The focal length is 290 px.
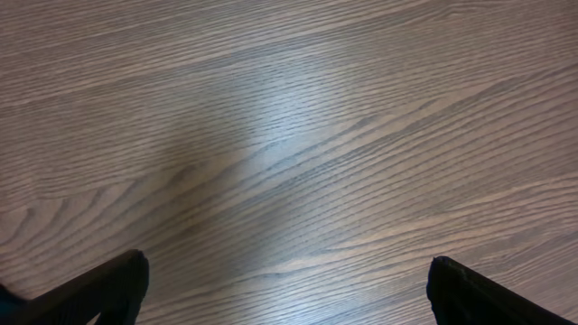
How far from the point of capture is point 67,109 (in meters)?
0.26

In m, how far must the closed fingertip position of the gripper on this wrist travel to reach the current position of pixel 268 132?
0.20

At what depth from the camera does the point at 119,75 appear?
26.7cm

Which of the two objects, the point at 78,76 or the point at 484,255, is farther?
the point at 484,255

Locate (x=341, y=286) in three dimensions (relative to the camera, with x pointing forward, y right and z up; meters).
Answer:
(0.309, 0.054, -0.130)

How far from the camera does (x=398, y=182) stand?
311mm

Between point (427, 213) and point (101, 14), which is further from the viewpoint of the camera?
point (427, 213)

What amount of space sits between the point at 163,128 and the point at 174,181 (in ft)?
0.17

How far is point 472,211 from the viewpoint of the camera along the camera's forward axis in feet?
1.07

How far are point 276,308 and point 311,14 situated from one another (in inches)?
11.72

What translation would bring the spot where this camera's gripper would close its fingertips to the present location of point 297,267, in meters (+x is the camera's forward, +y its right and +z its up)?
(0.206, 0.008, -0.073)

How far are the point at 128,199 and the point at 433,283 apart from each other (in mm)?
269

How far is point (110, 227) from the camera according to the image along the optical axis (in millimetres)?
274

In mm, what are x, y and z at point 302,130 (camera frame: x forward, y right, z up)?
(294, 13, 33)

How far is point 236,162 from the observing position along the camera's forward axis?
0.29 meters

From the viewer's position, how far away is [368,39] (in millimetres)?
297

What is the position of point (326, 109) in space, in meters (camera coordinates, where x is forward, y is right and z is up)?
(0.296, 0.036, 0.054)

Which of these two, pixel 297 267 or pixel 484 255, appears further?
pixel 484 255

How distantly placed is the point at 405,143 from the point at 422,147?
20 mm

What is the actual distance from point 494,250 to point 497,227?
2.7 cm

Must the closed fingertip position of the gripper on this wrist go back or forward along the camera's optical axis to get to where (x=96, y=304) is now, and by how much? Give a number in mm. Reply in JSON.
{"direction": "back", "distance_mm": 24}

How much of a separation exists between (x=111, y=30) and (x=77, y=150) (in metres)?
0.11

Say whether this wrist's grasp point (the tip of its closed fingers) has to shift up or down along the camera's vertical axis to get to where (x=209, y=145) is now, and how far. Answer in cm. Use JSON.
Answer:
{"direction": "up", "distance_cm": 5.1}

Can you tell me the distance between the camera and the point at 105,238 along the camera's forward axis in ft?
0.90

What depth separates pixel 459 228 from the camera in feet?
1.06
